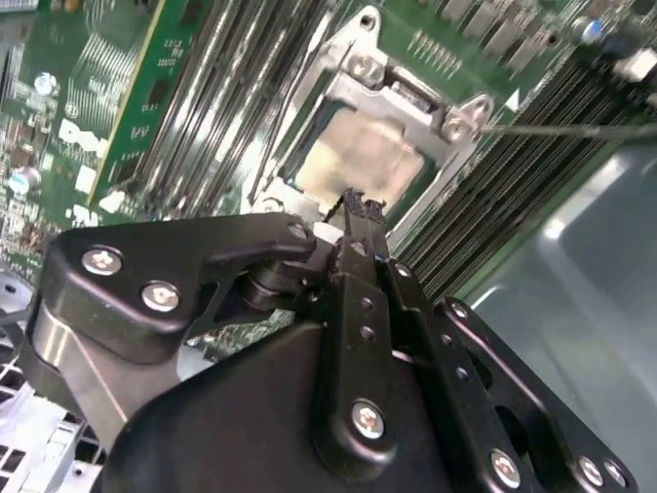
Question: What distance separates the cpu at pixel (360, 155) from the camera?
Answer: The camera is 16 cm from the cpu at pixel (360, 155).

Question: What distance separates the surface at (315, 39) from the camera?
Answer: The camera is 15 cm from the surface at (315, 39).

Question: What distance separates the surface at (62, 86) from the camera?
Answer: The camera is 16 cm from the surface at (62, 86).

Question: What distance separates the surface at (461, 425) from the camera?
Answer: The camera is 7 cm from the surface at (461, 425).

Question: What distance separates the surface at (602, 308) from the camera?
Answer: The camera is 15 cm from the surface at (602, 308).

